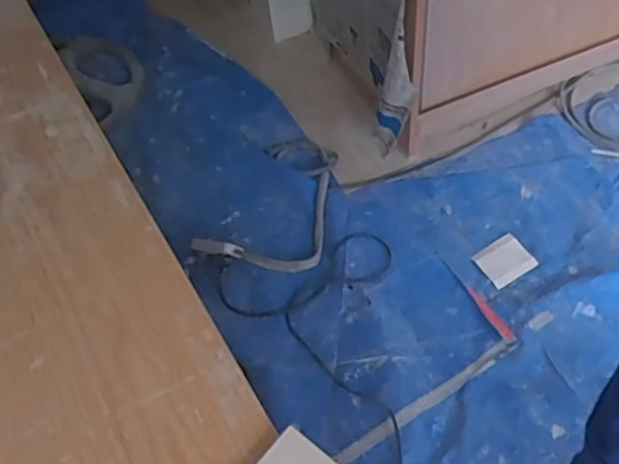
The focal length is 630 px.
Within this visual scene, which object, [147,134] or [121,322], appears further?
[147,134]

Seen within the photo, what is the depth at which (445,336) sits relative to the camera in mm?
1272

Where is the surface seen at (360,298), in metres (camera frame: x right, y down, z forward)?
(0.111, 0.141, 1.332)

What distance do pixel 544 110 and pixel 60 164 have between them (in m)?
1.33

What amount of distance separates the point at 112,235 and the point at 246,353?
0.62 metres

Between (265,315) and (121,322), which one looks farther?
(265,315)

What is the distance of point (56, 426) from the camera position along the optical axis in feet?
1.92

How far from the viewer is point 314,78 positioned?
70.70 inches

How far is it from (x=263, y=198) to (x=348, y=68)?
0.52 m

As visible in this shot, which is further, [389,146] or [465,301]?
[389,146]

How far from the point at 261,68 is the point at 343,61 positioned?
239mm

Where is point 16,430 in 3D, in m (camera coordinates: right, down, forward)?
(-0.255, 0.174, 0.582)

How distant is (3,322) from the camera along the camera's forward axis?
2.146ft

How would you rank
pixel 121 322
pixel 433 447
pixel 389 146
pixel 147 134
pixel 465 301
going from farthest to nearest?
1. pixel 147 134
2. pixel 389 146
3. pixel 465 301
4. pixel 433 447
5. pixel 121 322

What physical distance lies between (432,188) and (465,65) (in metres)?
0.32

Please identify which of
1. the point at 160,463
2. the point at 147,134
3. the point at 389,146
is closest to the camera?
the point at 160,463

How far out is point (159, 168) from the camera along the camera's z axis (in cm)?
164.5

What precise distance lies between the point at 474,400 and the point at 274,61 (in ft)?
3.74

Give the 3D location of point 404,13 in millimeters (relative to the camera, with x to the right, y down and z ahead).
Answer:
(195, -448, 1259)

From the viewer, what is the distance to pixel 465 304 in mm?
1311

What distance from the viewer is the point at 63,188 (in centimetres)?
75.5

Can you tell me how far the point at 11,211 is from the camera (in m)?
0.74

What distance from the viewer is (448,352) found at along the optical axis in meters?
1.25
